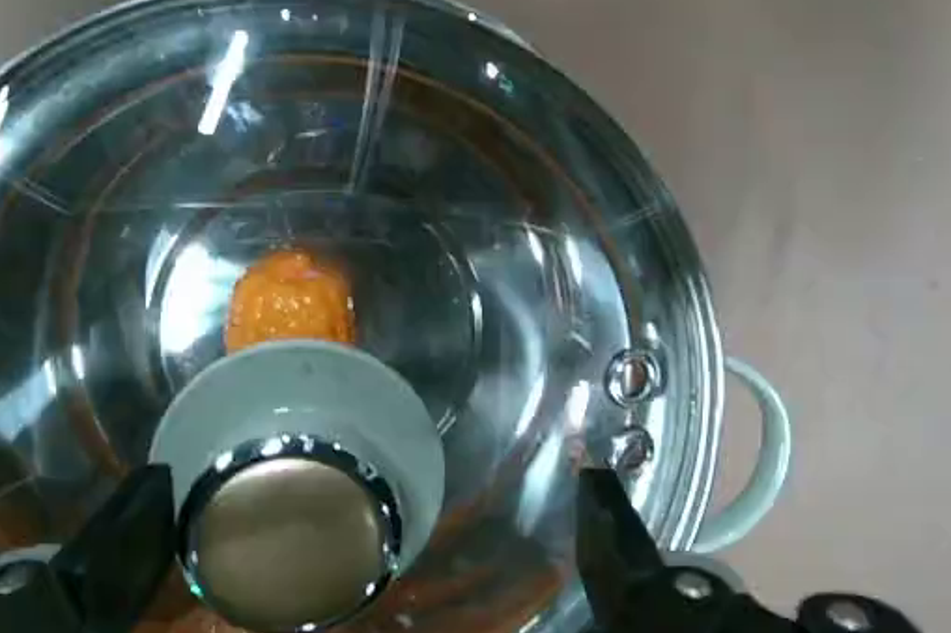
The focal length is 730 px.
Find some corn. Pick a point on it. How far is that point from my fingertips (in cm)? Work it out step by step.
Where the fingertips would meet: at (379, 482), depth ≈ 15.6 cm
Corn: at (288, 305), depth ≈ 22.7 cm
Ahead = object depth - fingertip depth = 22.7 - 15.6 = 7.1 cm
Right of the fingertips ≈ -3.2 cm
Down from the fingertips ≈ -3.3 cm
Total distance = sqrt(ahead^2 + right^2 + down^2) = sqrt(7.1^2 + (-3.2)^2 + (-3.3)^2) = 8.5 cm
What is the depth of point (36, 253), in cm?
21.2
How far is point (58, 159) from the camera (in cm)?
20.0
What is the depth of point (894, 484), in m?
0.375
